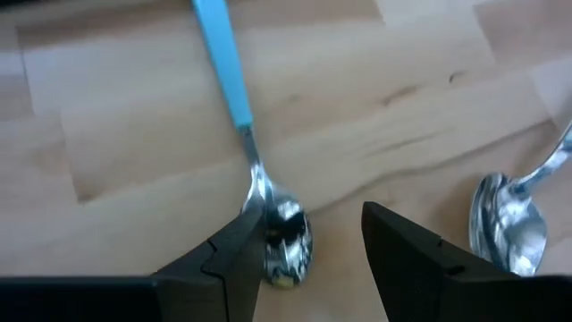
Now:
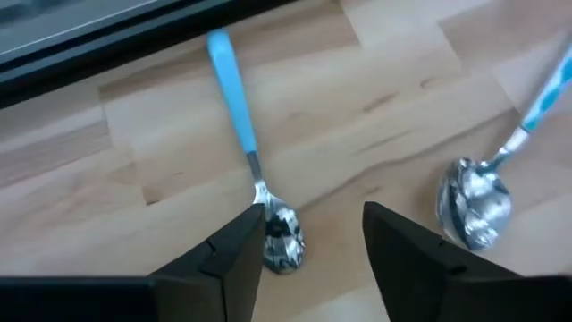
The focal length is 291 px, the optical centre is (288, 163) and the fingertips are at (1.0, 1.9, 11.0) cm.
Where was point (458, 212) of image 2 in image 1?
[496, 243]
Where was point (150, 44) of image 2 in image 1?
out of view
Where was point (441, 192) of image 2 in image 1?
[475, 215]
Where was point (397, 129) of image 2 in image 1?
[419, 130]
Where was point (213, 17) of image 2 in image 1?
out of view
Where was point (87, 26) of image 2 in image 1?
out of view
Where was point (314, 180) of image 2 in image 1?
[317, 183]
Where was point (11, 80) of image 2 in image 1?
out of view
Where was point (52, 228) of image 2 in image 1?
out of view
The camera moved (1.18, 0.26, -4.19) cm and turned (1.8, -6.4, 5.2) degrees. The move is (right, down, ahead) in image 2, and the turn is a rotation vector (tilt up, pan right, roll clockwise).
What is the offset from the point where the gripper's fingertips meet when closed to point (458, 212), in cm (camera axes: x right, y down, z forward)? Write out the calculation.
In image 1: (496, 243)
Lens distortion: small
Without the rotation = (496, 243) rotated by (-1.8, 6.4, -5.2) degrees = (560, 238)
Shift in x = 560 − 458 = 102 px
Pixels from centre = 560 − 288 = 272 px
Depth = (focal length × move right − pixels from centre × move ahead) ÷ shift = (291 × 1.18 − 272 × (-4.19)) ÷ 102 = (343.38 − (-1139.68)) ÷ 102 = 1483.06 ÷ 102 = 14.5 cm
Right of the camera = (x − centre x) × depth ÷ focal length = (458 − 288) × 14.5 ÷ 291 = 8.5 cm
Down from the camera = (y − centre y) × depth ÷ focal length = (212 − 163) × 14.5 ÷ 291 = 2.4 cm
From the fingertips = (right, down, depth) − fingertips = (8.5, 2.4, 14.5) − (1.0, 1.9, 11.0) = (7.5, 0.5, 3.5) cm
Would the fingertips close on that exact spot? no
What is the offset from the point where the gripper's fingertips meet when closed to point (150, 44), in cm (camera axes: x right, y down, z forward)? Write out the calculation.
In image 1: out of view, so can't triangulate
Depth ≈ 19.0 cm
Right of the camera ≈ -9.1 cm
Down from the camera ≈ -7.9 cm
From the fingertips = (right, down, depth) − fingertips = (-9.1, -7.9, 19.0) − (1.0, 1.9, 11.0) = (-10.1, -9.8, 8.0) cm
Would the fingertips close on that exact spot? no
